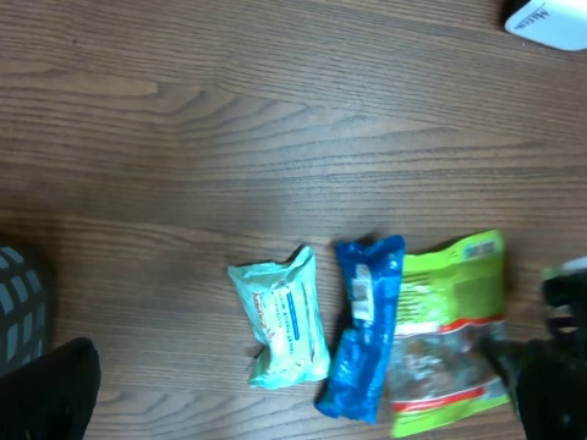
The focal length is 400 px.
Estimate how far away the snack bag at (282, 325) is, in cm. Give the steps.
Actual span ≈ 11.3 cm
Edges: (271, 263), (293, 383)
Span in pixels = √((293 − 271)² + (383 − 263)²) = 122 px
Distance = focal length × actual span / span in pixels = 400 × 11.3 / 122 = 37.0 cm
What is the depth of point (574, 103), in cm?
39.5
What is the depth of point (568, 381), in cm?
7.1
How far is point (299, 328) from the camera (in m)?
0.348
